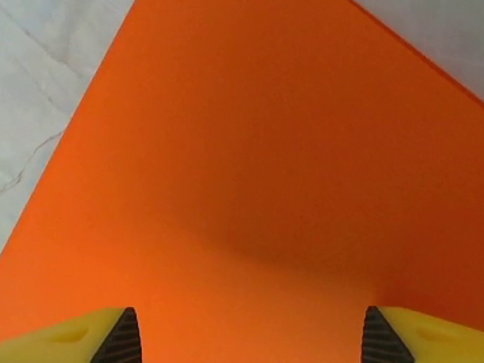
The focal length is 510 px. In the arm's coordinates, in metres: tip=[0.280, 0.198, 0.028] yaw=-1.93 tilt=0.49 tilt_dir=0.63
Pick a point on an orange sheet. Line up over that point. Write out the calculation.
Orange sheet: pixel (267, 171)
Going straight down, the gripper lands at: (285, 288)
Offset right in the image ~ -0.003 m
Offset up in the image ~ 0.026 m
Image right, in the arm's axes = (cos(yaw), sin(yaw)) = (cos(-1.93), sin(-1.93)) = (-0.352, -0.936)
Image up, in the arm's axes = (-sin(yaw), cos(yaw)) = (0.936, -0.352)
Move = offset right * image right + offset up * image up = -0.003 * (-0.352, -0.936) + 0.026 * (0.936, -0.352) = (0.025, -0.006) m
Goal = tip + move = (0.280, 0.198) + (0.025, -0.006) = (0.305, 0.192) m
Length of the move = sqrt(0.025**2 + (-0.006)**2) = 0.026 m
Lined up already (within 0.02 m)? 0.026 >= 0.02, so no
